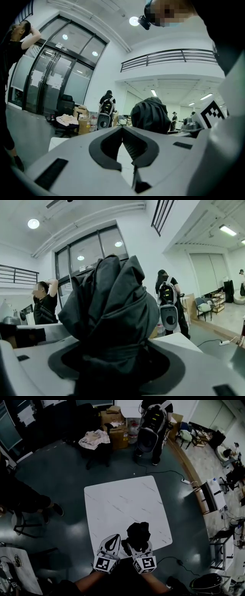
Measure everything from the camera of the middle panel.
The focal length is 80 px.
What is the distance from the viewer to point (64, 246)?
9.577 feet

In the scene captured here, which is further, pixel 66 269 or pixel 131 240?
pixel 66 269

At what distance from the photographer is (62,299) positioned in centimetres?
308.8

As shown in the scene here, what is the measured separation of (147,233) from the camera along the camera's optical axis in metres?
2.367

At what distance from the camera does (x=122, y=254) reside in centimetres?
271.2

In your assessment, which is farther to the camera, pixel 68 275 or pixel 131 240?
pixel 68 275

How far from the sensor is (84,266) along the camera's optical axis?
294.4 cm

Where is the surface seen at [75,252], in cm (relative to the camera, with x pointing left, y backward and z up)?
(220.4, -301.9, 225.2)

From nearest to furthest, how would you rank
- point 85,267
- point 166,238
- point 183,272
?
point 166,238 < point 183,272 < point 85,267

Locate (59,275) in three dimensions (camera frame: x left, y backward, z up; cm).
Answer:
(317.4, -312.0, 119.1)

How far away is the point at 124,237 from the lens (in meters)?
2.473

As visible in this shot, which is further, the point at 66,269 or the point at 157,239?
the point at 66,269

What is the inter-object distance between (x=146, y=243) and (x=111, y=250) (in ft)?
4.509

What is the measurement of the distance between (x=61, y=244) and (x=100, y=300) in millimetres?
4793

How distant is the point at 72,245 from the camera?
9.902ft

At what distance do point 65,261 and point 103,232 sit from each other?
231.5 centimetres

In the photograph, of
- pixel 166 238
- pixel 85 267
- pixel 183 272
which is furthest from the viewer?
pixel 85 267

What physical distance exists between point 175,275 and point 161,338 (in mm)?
2576

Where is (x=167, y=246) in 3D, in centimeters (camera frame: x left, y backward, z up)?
(-142.4, -198.8, 160.2)

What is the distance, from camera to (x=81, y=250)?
117.44 inches

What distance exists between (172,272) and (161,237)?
48.19 inches

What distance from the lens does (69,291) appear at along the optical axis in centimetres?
304.8

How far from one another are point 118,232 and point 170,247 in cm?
225.0
